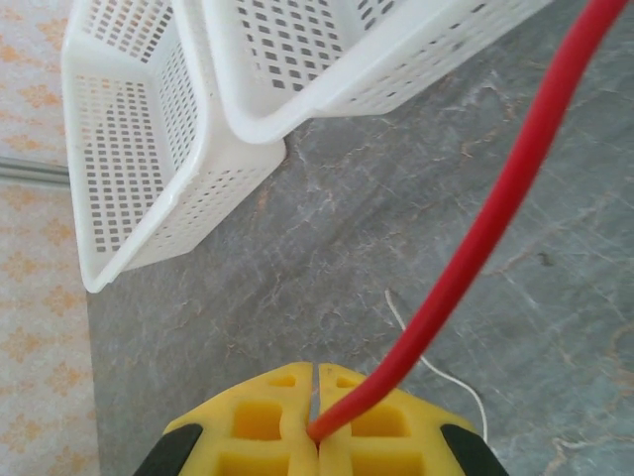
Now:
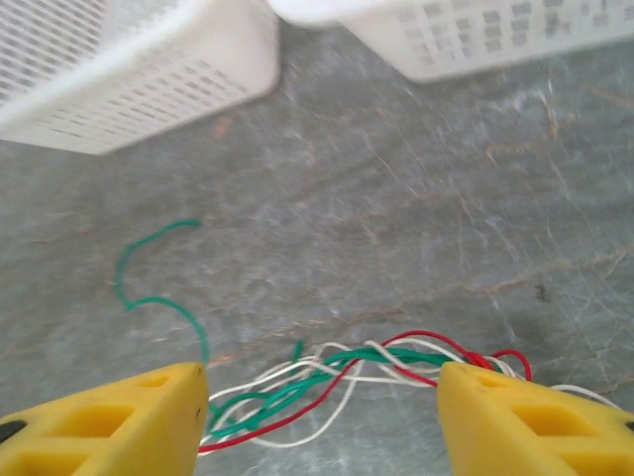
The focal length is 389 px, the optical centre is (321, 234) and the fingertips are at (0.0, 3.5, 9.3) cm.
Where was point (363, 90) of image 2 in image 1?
[351, 133]
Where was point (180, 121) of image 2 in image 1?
[232, 206]
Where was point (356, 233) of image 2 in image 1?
[384, 254]
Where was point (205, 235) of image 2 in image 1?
[280, 289]
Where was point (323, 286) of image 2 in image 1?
[375, 304]
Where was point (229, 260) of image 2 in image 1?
[302, 304]
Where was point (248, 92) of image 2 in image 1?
[269, 168]
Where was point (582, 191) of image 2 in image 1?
[552, 158]
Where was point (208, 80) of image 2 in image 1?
[235, 178]
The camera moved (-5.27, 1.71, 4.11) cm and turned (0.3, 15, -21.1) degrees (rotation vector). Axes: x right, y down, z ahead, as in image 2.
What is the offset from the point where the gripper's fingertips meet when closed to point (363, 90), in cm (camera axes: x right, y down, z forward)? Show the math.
Match in image 1: (351, 133)
Lens distortion: small
Corrected for the turn = (351, 133) rotated by (-0.3, -15, 21.1) degrees = (285, 134)
Disparity in x = 285 - 363 = -78 px
Pixels from centre = 285 - 321 = -36 px
Depth = (focal length · move right - pixels from centre · move ahead) / disparity = (389 · (-5.27) - (-36) · 4.11) / (-78) = (-2050.03 - (-147.96)) / (-78) = -1902.07 / (-78) = 24.4 cm
Right of the camera = (x - centre x) · depth / focal length = (363 - 321) · 24.4 / 389 = 2.6 cm
Down from the camera = (y - centre y) · depth / focal length = (90 - 234) · 24.4 / 389 = -9.0 cm
Offset = (right, down, depth) - fingertips = (2.6, -9.0, 24.4) - (0.0, 3.5, 9.3) = (2.6, -12.5, 15.1) cm
Between the fingers? no
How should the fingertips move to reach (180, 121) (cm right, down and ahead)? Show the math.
Match in image 1: (232, 206)
Lens distortion: small
Corrected for the turn = (232, 206) rotated by (-0.3, -15, 21.1) degrees = (136, 153)
Disparity in x = 136 - 180 = -44 px
Pixels from centre = 136 - 321 = -185 px
Depth = (focal length · move right - pixels from centre · move ahead) / disparity = (389 · (-5.27) - (-185) · 4.11) / (-44) = (-2050.03 - (-760.35)) / (-44) = -1289.68 / (-44) = 29.3 cm
Right of the camera = (x - centre x) · depth / focal length = (180 - 321) · 29.3 / 389 = -10.6 cm
Down from the camera = (y - centre y) · depth / focal length = (121 - 234) · 29.3 / 389 = -8.5 cm
Offset = (right, down, depth) - fingertips = (-10.6, -8.5, 29.3) - (0.0, 3.5, 9.3) = (-10.6, -12.0, 20.0) cm
Between the fingers? no
